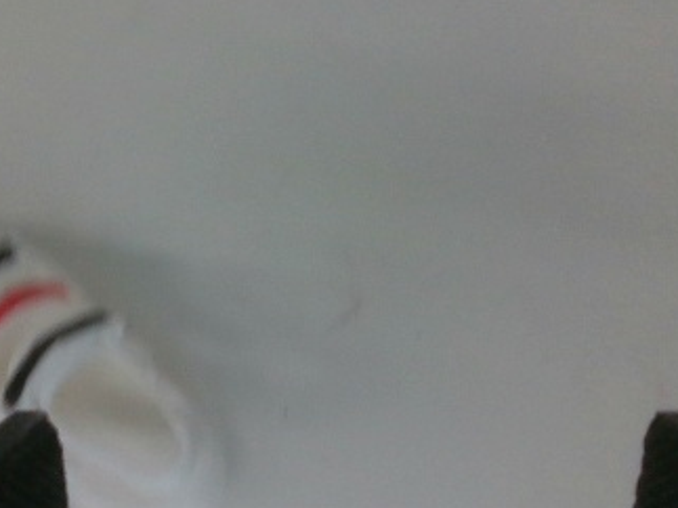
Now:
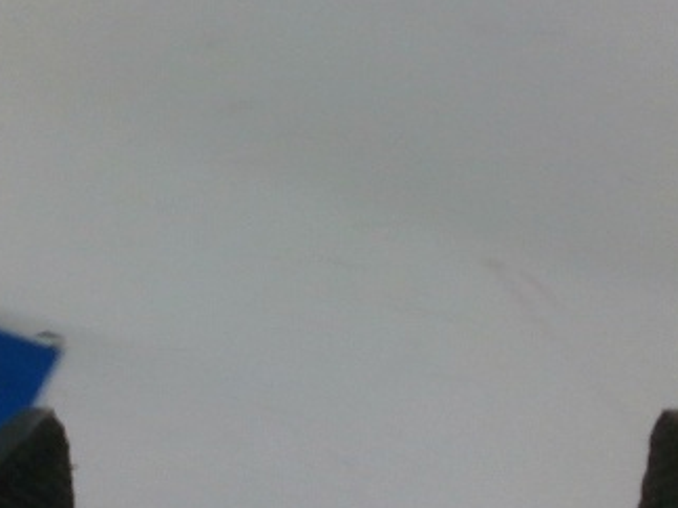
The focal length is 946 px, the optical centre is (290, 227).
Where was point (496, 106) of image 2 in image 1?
out of view
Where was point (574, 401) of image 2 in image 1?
[284, 53]
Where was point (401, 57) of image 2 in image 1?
out of view
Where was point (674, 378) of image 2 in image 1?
[376, 31]
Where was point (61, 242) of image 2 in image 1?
out of view
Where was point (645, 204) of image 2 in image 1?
out of view
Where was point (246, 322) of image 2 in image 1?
out of view
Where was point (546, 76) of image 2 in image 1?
out of view
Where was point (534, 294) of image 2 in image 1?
out of view
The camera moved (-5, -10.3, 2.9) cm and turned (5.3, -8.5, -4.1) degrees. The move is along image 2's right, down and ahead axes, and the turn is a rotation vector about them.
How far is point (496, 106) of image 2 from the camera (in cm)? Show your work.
Match in image 1: out of view, so can't triangulate
Depth ≈ 44.7 cm
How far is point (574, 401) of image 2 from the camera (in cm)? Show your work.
Match in image 1: (284, 53)
Lens distortion: small
With the camera's turn undone = (284, 53) rotated by (-5.3, 8.5, 4.1) degrees = (434, 146)
Parallax in y = 146 − 401 = -255 px
Pixels from centre = 146 − 227 = -81 px
Depth = (focal length × move down − pixels from centre × move ahead) ÷ parallax = (946 × (-10.3) − (-81) × 2.9) ÷ (-255) = (-9743.8 − (-234.9)) ÷ (-255) = -9508.9 ÷ (-255) = 37.3 cm
